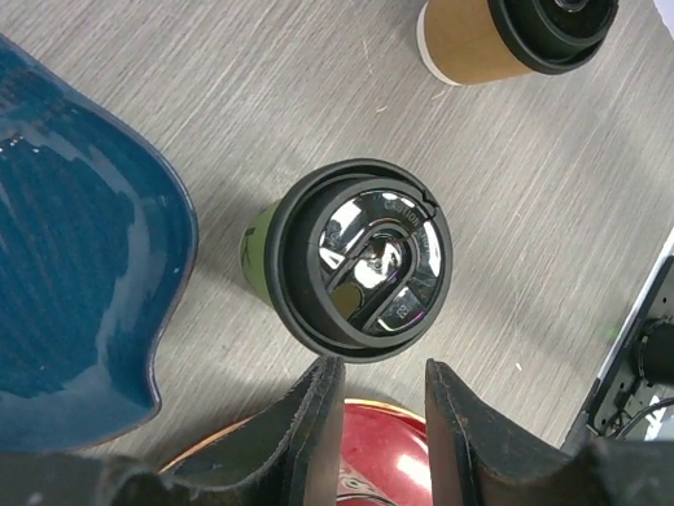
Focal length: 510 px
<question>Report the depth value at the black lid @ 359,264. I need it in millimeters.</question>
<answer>About 210 mm.</answer>
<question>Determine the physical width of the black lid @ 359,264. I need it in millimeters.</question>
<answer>roughly 80 mm</answer>
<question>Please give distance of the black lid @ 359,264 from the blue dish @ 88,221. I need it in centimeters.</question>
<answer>approx 14.4 cm</answer>
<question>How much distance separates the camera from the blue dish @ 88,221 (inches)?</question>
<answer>The blue dish @ 88,221 sits about 9.8 in away.</answer>
